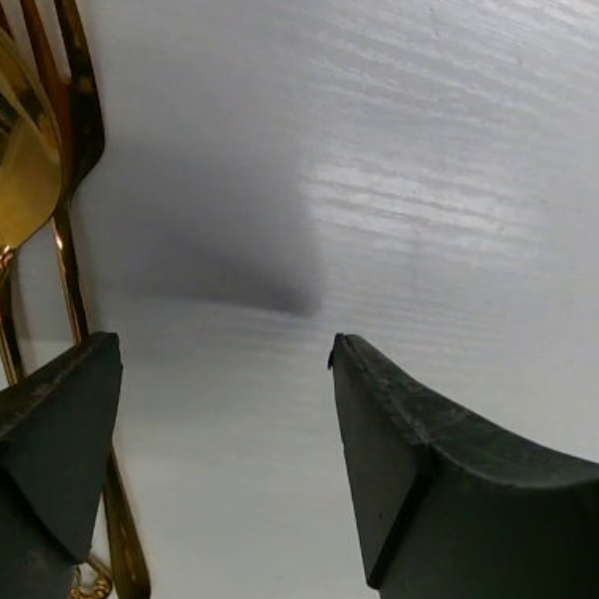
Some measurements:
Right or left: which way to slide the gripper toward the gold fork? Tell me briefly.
Going by the photo, left.
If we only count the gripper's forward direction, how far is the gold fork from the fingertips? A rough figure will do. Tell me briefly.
Around 2cm forward.
